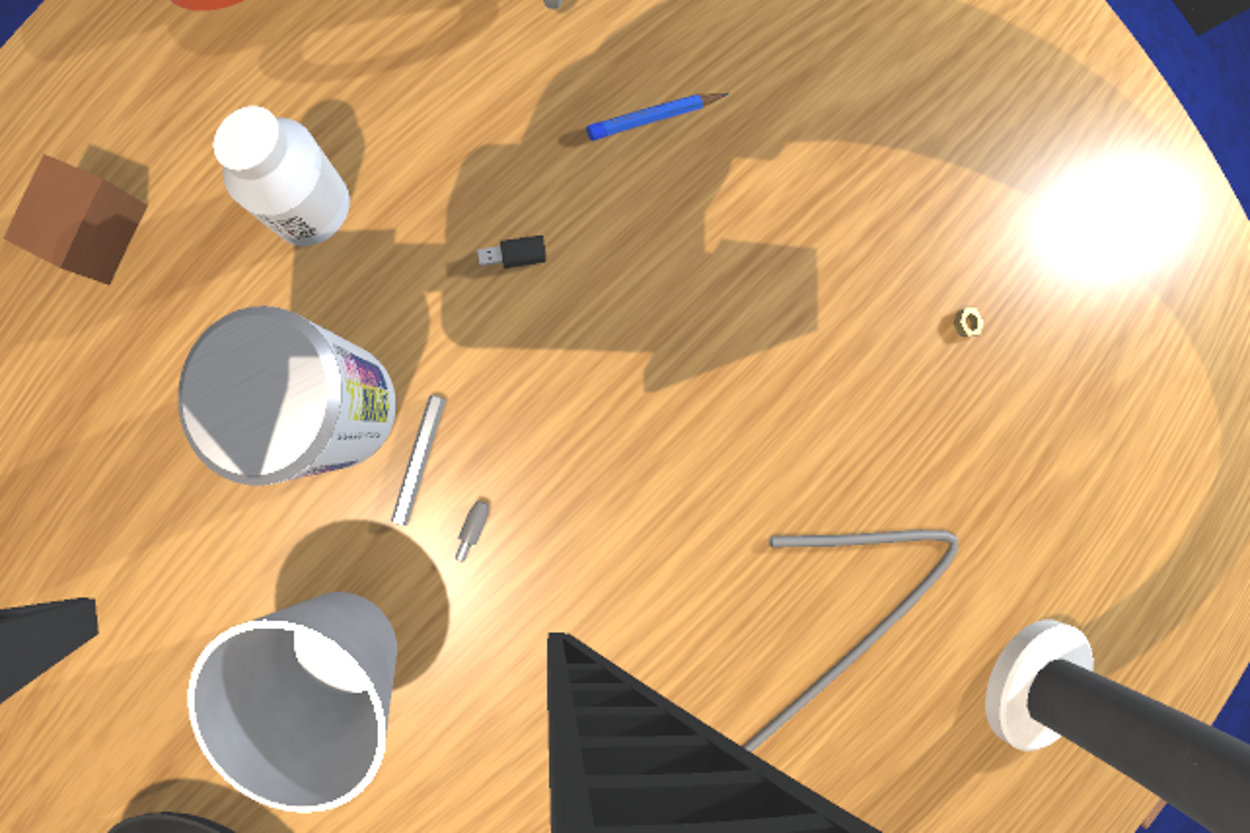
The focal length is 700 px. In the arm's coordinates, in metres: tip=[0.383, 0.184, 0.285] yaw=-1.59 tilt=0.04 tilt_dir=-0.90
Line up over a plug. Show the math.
Plug: pixel (472, 528)
Going straight down, the gripper lands at: (425, 517)
Gap right in the picture ≈ 0.025 m
Gap up in the picture ≈ -0.004 m
Picture right, in the arm's axes = (cos(yaw), sin(yaw)) = (cos(-1.59), sin(-1.59)) = (-0.019, -1.000)
Picture up, in the arm's axes = (-sin(yaw), cos(yaw)) = (1.000, -0.019)
Move = gap right × picture right + gap up × picture up = 0.025 × (-0.019, -1.000) + (-0.004) × (1.000, -0.019) = (-0.004, -0.025) m
Goal = tip + move = (0.383, 0.184) + (-0.004, -0.025) = (0.379, 0.159) m
Length of the move = √((-0.004)² + (-0.025)²) = 0.025 m
Lined up already (within 0.02 m)? 0.025 ≥ 0.02, so no
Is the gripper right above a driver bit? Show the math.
Driver bit: pixel (417, 460)
Going straight down, the gripper lands at: (425, 517)
Gap right in the picture ≈ -0.004 m
Gap up in the picture ≈ 0.030 m
Picture right, in the arm's axes = (cos(yaw), sin(yaw)) = (cos(-1.59), sin(-1.59)) = (-0.019, -1.000)
Picture up, in the arm's axes = (-sin(yaw), cos(yaw)) = (1.000, -0.019)
Move = gap right × picture right + gap up × picture up = -0.004 × (-0.019, -1.000) + 0.030 × (1.000, -0.019) = (0.030, 0.003) m
Goal = tip + move = (0.383, 0.184) + (0.030, 0.003) = (0.413, 0.187) m
Length of the move = √(0.030² + 0.003²) = 0.030 m
Lined up (within 0.02 m)? 0.030 ≥ 0.02, so no
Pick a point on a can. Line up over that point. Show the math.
Can: pixel (281, 398)
Going straight down, the gripper lands at: (425, 517)
Gap right in the picture ≈ -0.037 m
Gap up in the picture ≈ 0.056 m
Picture right, in the arm's axes = (cos(yaw), sin(yaw)) = (cos(-1.59), sin(-1.59)) = (-0.019, -1.000)
Picture up, in the arm's axes = (-sin(yaw), cos(yaw)) = (1.000, -0.019)
Move = gap right × picture right + gap up × picture up = -0.037 × (-0.019, -1.000) + 0.056 × (1.000, -0.019) = (0.057, 0.036) m
Goal = tip + move = (0.383, 0.184) + (0.057, 0.036) = (0.440, 0.220) m
Length of the move = √(0.057² + 0.036²) = 0.067 m
Lined up already (within 0.02 m)? 0.067 ≥ 0.02, so no
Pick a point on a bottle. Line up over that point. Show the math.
Bottle: pixel (281, 176)
Going straight down, the gripper lands at: (425, 517)
Gap right in the picture ≈ -0.060 m
Gap up in the picture ≈ 0.155 m
Picture right, in the arm's axes = (cos(yaw), sin(yaw)) = (cos(-1.59), sin(-1.59)) = (-0.019, -1.000)
Picture up, in the arm's axes = (-sin(yaw), cos(yaw)) = (1.000, -0.019)
Move = gap right × picture right + gap up × picture up = -0.060 × (-0.019, -1.000) + 0.155 × (1.000, -0.019) = (0.156, 0.057) m
Goal = tip + move = (0.383, 0.184) + (0.156, 0.057) = (0.539, 0.241) m
Length of the move = √(0.156² + 0.057²) = 0.166 m
Lined up already (within 0.02 m)? 0.166 ≥ 0.02, so no
